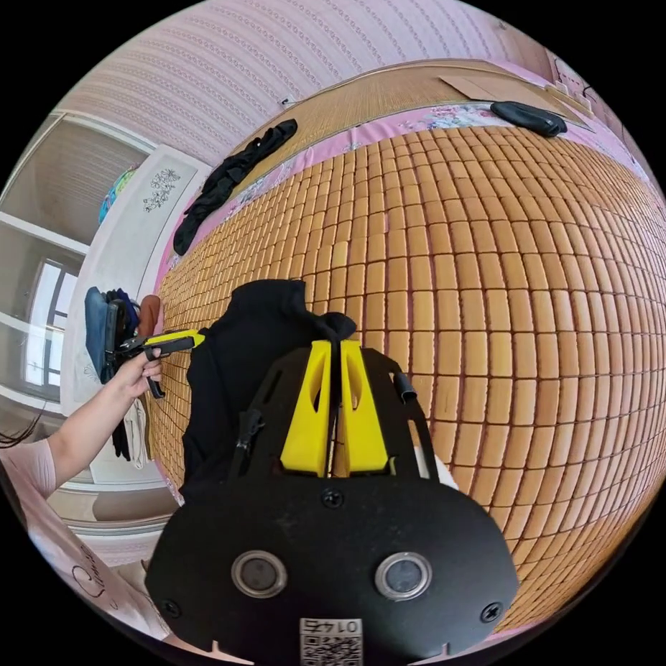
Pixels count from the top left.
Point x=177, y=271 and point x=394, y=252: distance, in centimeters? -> 75.2 cm
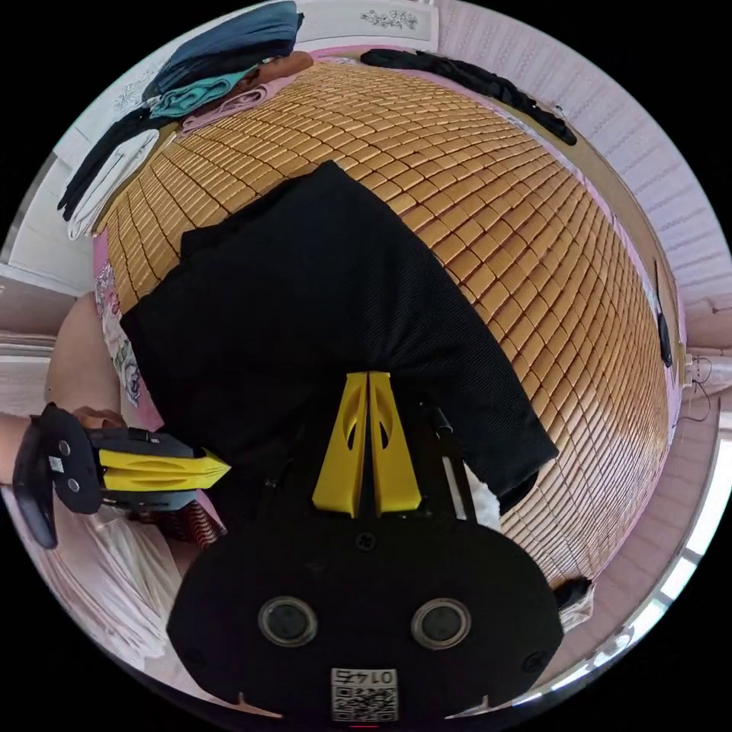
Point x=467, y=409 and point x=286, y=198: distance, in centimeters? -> 20.8 cm
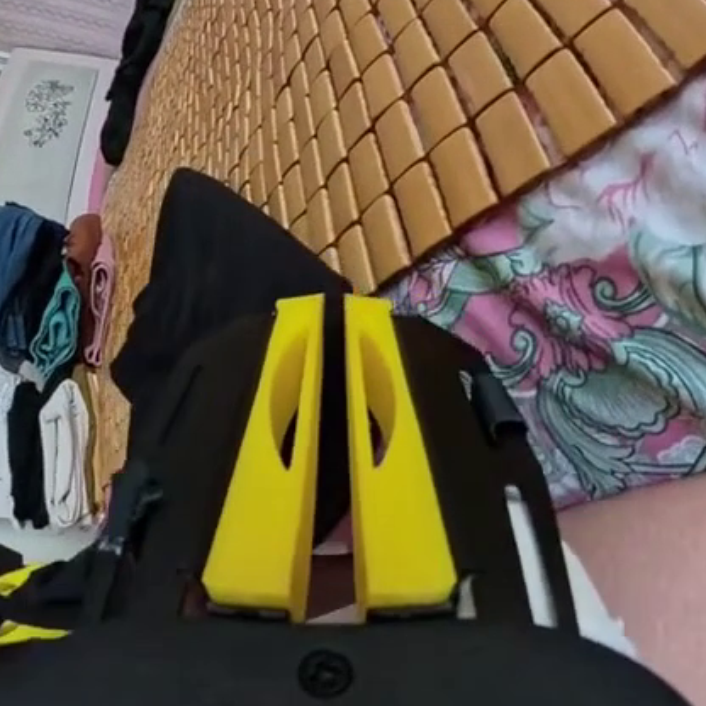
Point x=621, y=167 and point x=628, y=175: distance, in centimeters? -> 0.3 cm
